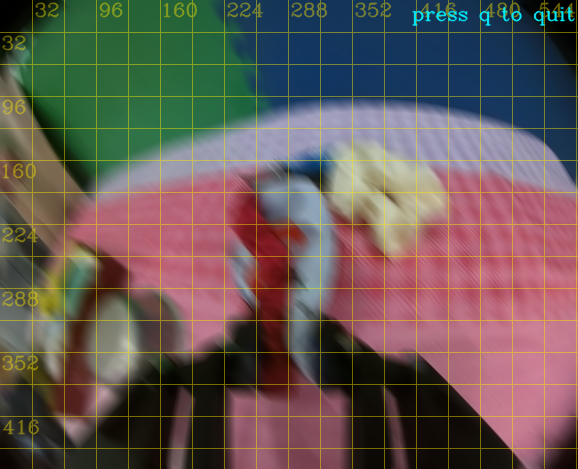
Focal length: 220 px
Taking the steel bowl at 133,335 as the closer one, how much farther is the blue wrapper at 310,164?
About 0.061 meters

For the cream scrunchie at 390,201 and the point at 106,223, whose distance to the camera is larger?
The point at 106,223

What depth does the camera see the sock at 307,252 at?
About 0.094 meters

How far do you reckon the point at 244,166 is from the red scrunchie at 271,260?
About 0.229 meters

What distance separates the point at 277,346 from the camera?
About 0.086 meters

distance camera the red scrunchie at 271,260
About 0.098 meters

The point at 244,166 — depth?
About 0.290 meters

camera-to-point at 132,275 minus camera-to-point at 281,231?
About 0.134 meters

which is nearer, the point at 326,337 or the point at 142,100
The point at 326,337

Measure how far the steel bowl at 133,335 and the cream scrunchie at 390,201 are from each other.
About 0.219 meters

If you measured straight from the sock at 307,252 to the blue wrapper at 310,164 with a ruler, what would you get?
About 0.129 meters

